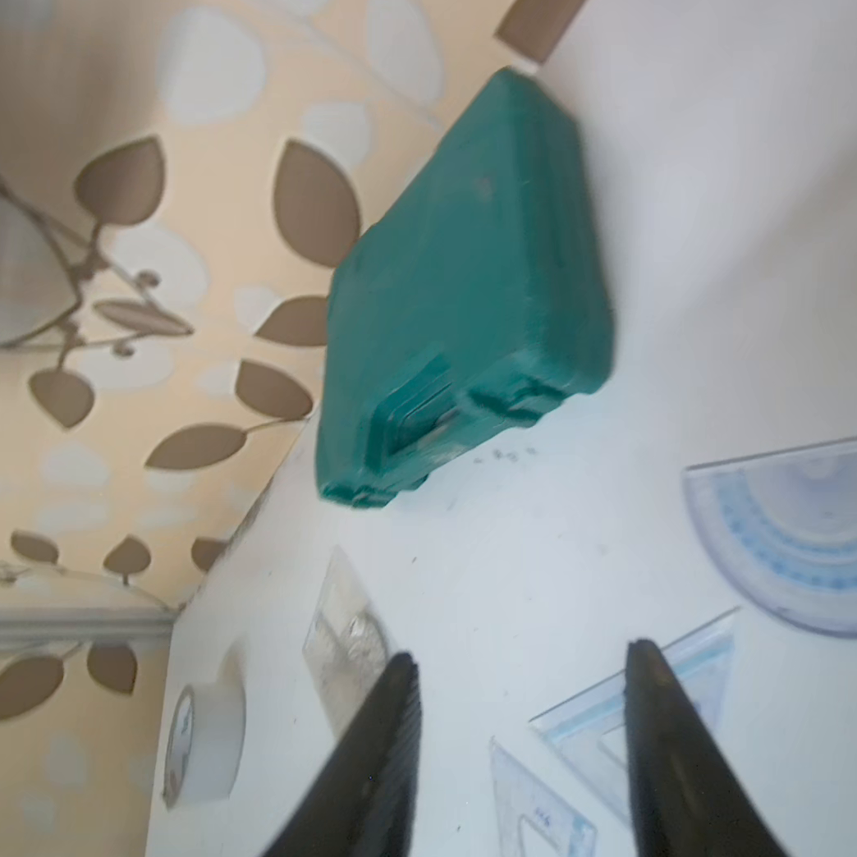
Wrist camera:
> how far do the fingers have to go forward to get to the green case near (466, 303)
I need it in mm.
215
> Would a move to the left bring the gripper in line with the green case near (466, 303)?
Yes.
